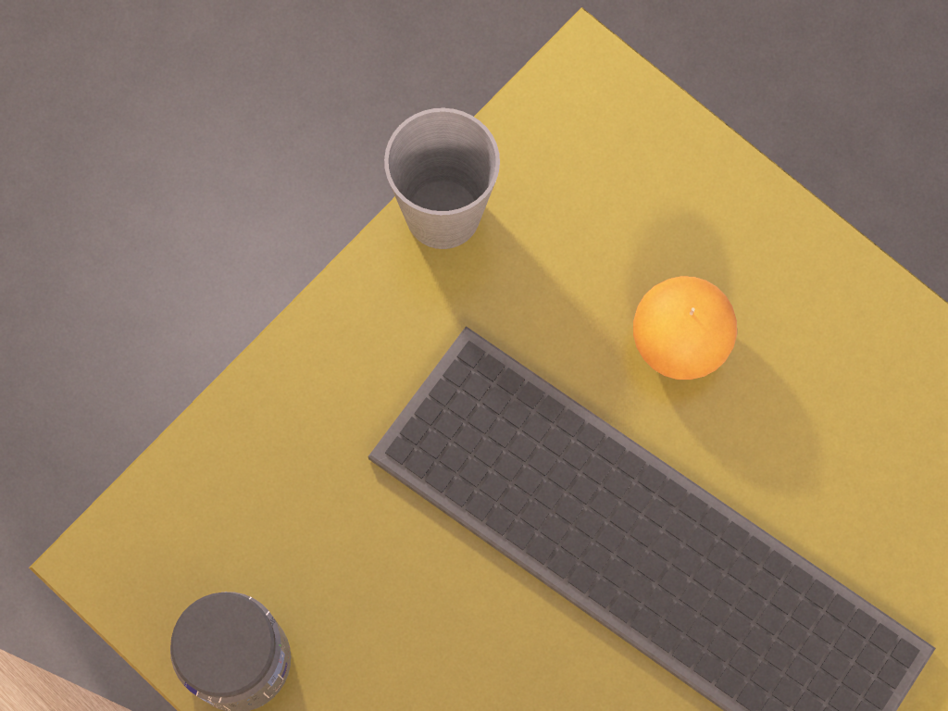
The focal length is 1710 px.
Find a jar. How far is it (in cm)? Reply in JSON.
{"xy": [230, 652], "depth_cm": 118.8}
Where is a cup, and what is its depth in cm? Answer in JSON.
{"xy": [442, 174], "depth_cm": 138.7}
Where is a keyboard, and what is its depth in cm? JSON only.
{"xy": [641, 543], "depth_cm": 130.4}
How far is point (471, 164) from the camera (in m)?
1.353
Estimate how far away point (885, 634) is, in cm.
128.3
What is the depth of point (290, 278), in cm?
220.3
